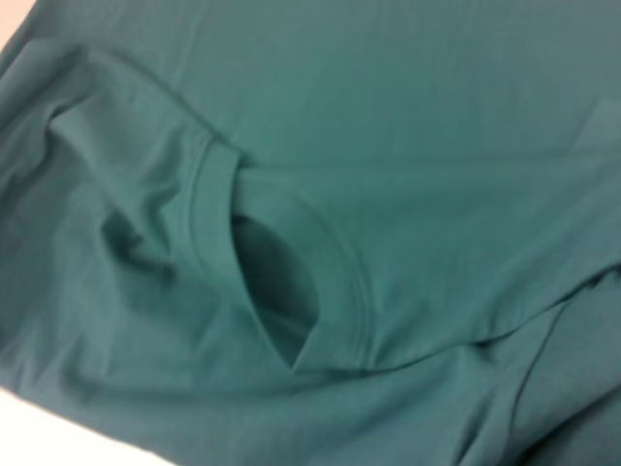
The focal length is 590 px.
In camera coordinates, point (563, 83) has a depth of 301mm.
